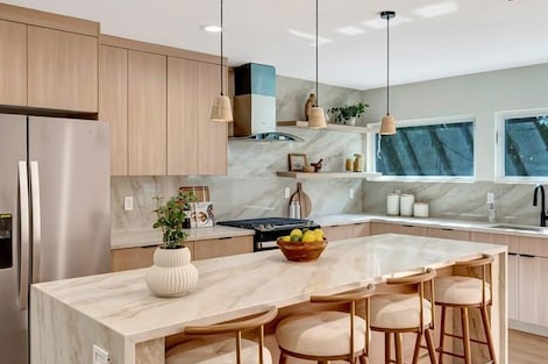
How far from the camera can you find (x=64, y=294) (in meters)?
2.18

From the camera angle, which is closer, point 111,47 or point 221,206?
point 111,47

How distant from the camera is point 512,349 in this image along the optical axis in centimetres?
406

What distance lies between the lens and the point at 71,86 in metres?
3.54

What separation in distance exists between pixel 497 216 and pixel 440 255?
2365 mm

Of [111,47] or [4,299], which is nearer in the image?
[4,299]

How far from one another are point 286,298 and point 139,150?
7.92 feet

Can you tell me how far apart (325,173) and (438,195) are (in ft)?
4.53

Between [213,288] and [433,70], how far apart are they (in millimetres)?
3758

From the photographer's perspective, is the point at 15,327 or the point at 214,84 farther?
the point at 214,84

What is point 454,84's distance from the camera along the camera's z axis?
5.45 meters

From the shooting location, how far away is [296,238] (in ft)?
9.26

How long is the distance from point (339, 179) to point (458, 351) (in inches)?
115

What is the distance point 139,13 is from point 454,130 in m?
3.72

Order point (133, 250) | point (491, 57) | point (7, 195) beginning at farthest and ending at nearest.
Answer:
point (491, 57) > point (133, 250) > point (7, 195)

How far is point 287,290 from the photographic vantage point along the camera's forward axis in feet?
7.36

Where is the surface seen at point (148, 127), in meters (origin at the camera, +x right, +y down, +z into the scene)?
(-1.02, -0.45, 4.18)

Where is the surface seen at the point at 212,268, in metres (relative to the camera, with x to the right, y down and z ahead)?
(-0.32, 0.45, 2.72)

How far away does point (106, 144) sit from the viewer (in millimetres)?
3594

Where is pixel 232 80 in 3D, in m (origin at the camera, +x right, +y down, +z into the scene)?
(-0.41, -0.99, 4.98)

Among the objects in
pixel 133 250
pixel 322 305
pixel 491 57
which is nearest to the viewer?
pixel 322 305

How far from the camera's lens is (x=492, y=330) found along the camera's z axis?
3.44 meters

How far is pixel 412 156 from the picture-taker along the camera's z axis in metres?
6.06
